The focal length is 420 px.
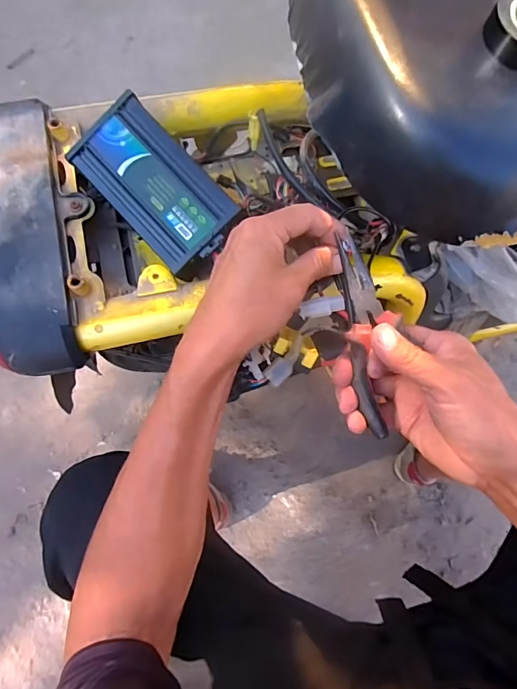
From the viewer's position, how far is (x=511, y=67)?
0.273 m

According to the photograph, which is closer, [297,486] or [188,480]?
[188,480]

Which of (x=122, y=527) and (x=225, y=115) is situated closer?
(x=122, y=527)

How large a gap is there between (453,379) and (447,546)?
0.721 m

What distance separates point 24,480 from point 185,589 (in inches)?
26.72

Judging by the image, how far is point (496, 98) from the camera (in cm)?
27.0

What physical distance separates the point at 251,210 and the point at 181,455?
0.744ft

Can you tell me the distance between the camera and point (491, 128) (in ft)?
0.886

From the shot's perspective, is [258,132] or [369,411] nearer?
[369,411]

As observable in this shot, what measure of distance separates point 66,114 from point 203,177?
0.576 feet

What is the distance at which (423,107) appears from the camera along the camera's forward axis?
26.7cm

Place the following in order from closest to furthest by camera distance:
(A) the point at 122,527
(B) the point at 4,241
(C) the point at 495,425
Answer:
(C) the point at 495,425
(A) the point at 122,527
(B) the point at 4,241

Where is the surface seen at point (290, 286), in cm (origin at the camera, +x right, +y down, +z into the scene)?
(2.3, -4.2, 30.4)

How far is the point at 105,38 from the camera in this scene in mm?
1206

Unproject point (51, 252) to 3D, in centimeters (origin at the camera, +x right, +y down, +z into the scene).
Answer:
(-18.1, -8.0, 37.0)

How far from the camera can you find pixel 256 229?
0.296 m

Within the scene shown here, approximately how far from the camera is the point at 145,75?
1153mm

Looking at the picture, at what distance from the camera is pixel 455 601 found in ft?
1.683

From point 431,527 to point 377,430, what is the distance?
66.0 cm

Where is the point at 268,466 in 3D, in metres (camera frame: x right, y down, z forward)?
(0.022, 0.255, 0.885)

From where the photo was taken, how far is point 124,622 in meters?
0.299

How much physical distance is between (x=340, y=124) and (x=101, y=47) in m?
1.241

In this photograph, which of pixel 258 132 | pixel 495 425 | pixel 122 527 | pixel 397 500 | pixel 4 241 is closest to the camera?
pixel 495 425
